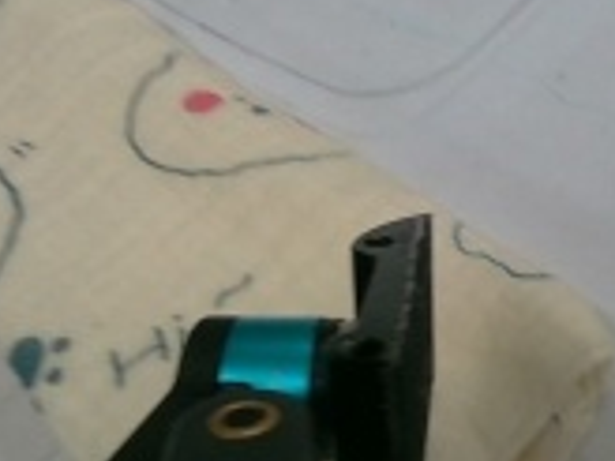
**Less than 30 centimetres between the lens and the point at x=568, y=43?**
Yes.

**what depth is the point at x=95, y=84 at
[centimetres] Roughly is fine. Write numbers in words.**
Nineteen centimetres.

**Please give distance of the point at x=110, y=376 from the point at x=500, y=189. [centimetres] Roughly is fine. Write numbers in words.**
Eight centimetres.

